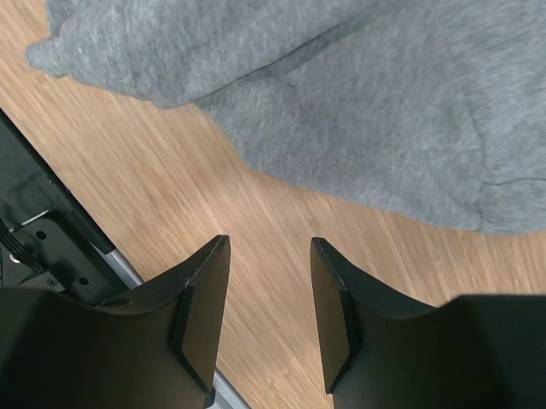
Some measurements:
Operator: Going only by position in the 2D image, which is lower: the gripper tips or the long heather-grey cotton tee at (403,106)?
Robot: the gripper tips
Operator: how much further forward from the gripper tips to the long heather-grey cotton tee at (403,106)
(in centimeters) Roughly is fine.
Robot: 8
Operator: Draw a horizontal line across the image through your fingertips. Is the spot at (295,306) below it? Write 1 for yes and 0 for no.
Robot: 1
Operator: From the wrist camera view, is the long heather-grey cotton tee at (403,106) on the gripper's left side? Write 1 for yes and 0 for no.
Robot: 0
